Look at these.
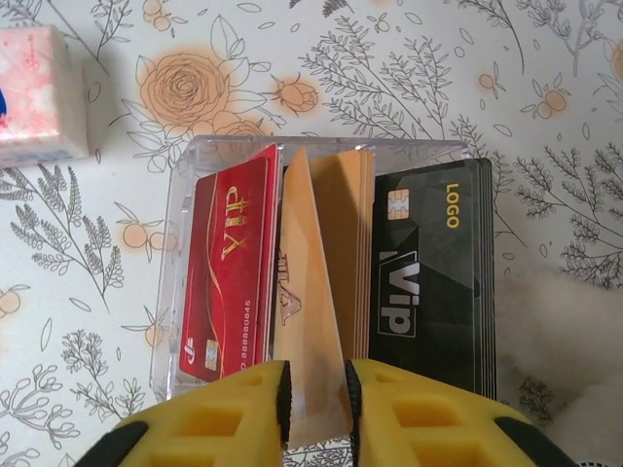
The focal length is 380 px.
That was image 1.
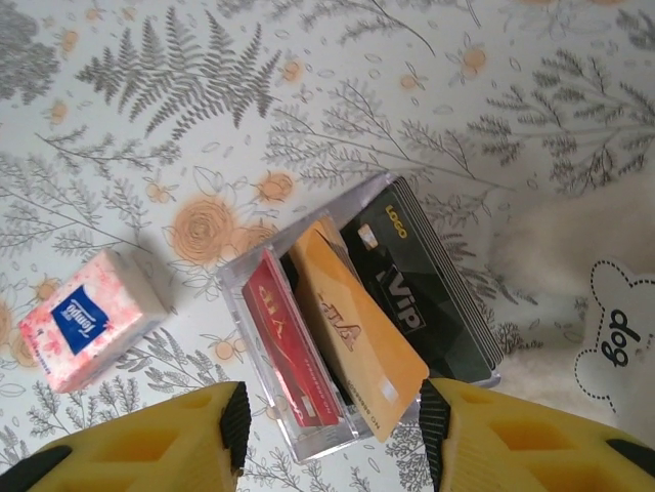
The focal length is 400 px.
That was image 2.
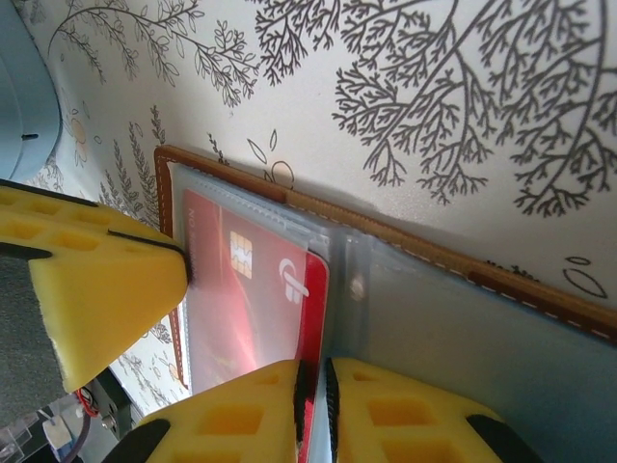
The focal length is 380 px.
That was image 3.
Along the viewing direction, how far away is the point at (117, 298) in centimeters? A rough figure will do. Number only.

10

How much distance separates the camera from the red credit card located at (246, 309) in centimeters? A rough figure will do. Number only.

10

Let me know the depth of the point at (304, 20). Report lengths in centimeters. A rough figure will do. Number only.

7

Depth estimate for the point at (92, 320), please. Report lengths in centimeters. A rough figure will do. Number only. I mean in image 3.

9

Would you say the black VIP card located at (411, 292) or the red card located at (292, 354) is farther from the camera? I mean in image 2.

red card

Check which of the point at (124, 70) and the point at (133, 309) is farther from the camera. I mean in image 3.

point at (124, 70)

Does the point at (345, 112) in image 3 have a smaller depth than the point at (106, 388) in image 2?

Yes

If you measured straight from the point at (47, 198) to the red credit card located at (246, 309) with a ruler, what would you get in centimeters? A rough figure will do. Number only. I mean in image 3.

7

